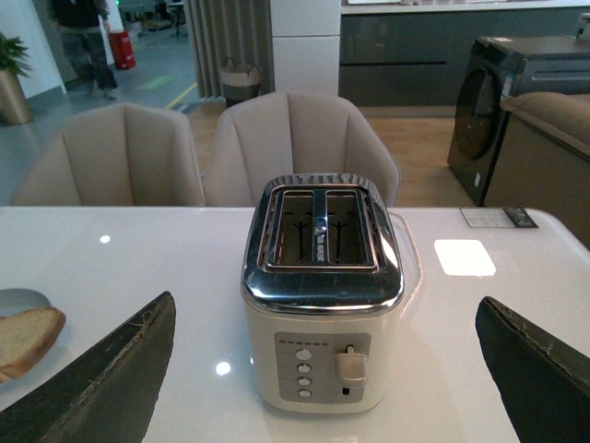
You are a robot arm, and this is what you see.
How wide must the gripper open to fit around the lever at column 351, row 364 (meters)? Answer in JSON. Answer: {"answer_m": 0.026}
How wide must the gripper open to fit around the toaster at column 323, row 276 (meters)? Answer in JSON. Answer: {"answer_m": 0.140}
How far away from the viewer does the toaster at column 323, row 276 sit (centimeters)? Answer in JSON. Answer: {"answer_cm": 32.7}
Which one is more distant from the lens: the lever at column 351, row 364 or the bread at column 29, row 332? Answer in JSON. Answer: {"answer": "bread"}
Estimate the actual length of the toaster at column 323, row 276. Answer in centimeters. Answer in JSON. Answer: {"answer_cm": 28.3}
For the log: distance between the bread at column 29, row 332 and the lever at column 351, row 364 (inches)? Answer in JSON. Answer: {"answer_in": 15.2}
